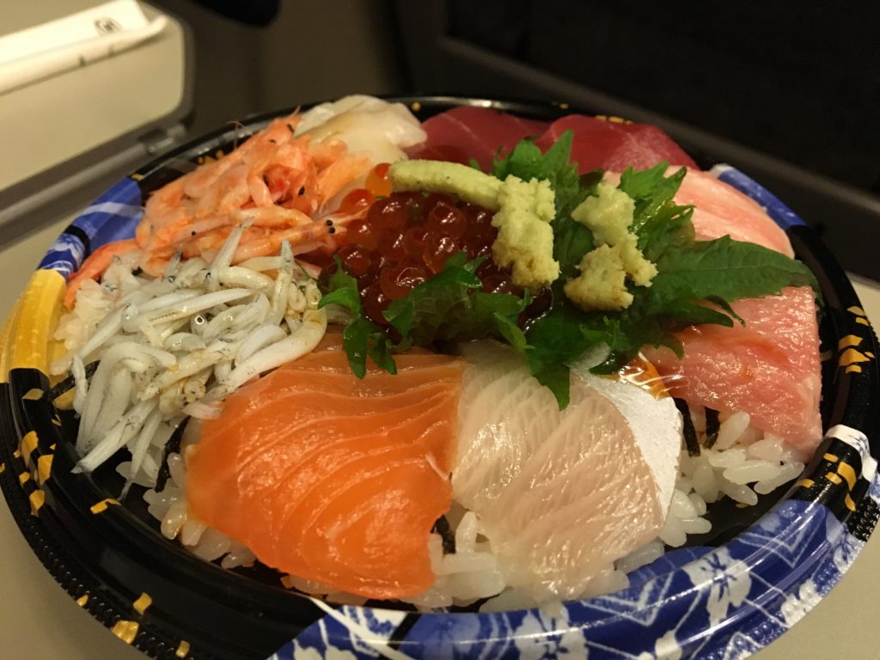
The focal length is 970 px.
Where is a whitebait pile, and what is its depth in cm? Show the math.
Pixel: (180, 345)
Edges: (75, 409), (313, 266)
Span in the image = √((313 − 75)² + (409 − 266)²) = 278 px
True span ≈ 5.5 cm
Distance from the camera = focal length × true span / span in the image = 970 × 5.5 / 278 = 19.2 cm
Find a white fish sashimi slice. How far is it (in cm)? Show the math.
Pixel: (561, 471)
Edges: (467, 350), (630, 550)
Span in the image = √((630 − 467)² + (550 − 350)²) = 258 px
True span ≈ 4.7 cm
Distance from the camera = focal length × true span / span in the image = 970 × 4.7 / 258 = 17.7 cm
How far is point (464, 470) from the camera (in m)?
0.18
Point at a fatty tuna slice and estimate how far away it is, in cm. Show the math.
Pixel: (755, 366)
Edges: (648, 351), (820, 376)
Span in the image = √((820 − 648)² + (376 − 351)²) = 174 px
True span ≈ 3.5 cm
Distance from the camera = focal length × true span / span in the image = 970 × 3.5 / 174 = 19.5 cm
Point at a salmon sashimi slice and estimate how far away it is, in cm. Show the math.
Pixel: (334, 470)
Edges: (189, 497), (455, 443)
Span in the image = √((455 − 189)² + (497 − 443)²) = 271 px
True span ≈ 4.9 cm
Distance from the camera = focal length × true span / span in the image = 970 × 4.9 / 271 = 17.5 cm
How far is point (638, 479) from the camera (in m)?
0.18
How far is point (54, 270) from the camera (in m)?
0.21
